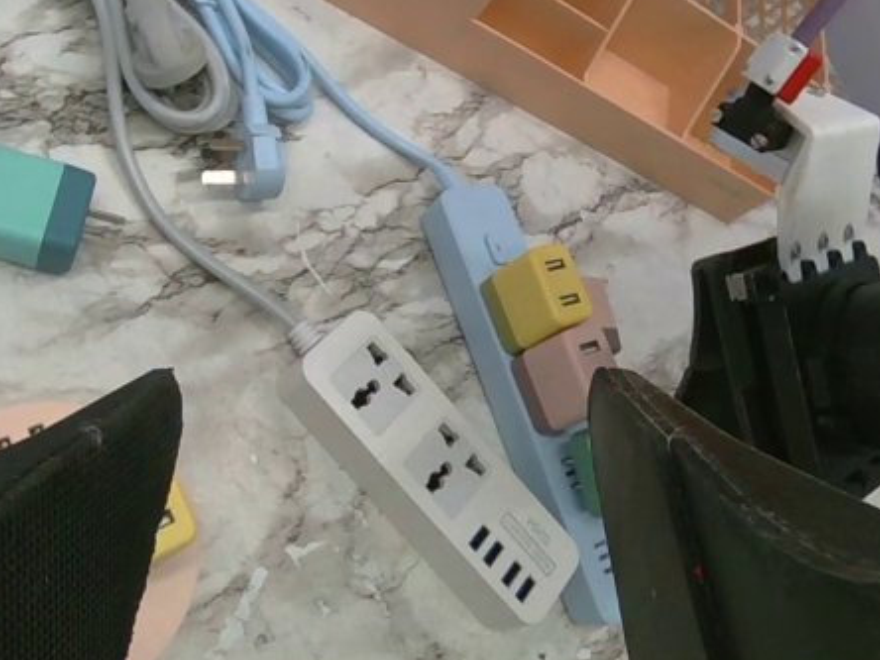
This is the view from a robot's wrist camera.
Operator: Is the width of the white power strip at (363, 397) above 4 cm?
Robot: Yes.
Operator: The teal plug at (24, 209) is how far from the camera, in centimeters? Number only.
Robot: 34.1
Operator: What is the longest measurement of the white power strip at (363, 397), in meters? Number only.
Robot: 0.157
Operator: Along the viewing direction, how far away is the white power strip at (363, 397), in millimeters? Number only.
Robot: 384
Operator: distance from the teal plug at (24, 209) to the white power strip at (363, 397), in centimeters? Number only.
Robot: 16.1
